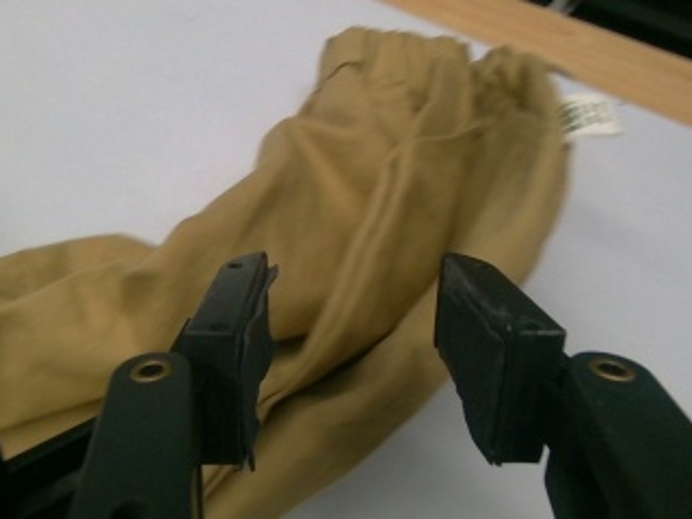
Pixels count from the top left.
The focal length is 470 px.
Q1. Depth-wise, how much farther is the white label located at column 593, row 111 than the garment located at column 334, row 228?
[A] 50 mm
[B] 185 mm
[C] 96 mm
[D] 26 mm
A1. C

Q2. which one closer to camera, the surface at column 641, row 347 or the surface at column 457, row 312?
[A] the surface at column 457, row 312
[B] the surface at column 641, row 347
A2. A

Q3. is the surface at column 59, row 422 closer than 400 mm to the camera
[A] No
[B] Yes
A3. B

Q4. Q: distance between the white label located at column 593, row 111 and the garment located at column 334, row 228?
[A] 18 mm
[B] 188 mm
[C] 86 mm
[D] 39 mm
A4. B

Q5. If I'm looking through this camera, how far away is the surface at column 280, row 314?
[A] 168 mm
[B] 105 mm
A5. A

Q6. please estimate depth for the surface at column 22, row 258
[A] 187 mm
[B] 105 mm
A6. A

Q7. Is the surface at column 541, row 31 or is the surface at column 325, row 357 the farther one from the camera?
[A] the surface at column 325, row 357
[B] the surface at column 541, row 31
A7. B

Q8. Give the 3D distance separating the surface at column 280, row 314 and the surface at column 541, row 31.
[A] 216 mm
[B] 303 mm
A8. B

